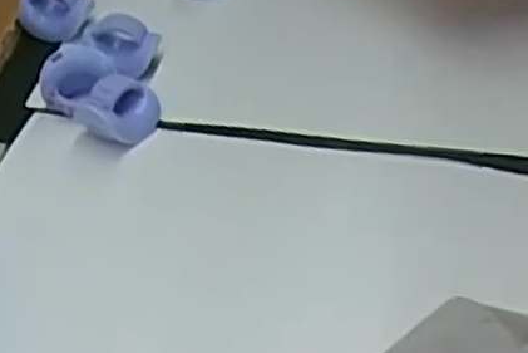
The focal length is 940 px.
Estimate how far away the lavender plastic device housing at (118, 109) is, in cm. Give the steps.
Endpoints: (76, 109), (160, 109)
Actual span ≈ 4.3 cm
Apparent span = 160 - 76 = 84 px
Distance from the camera = focal length · actual span / apparent span = 940 · 4.3 / 84 = 48.1 cm
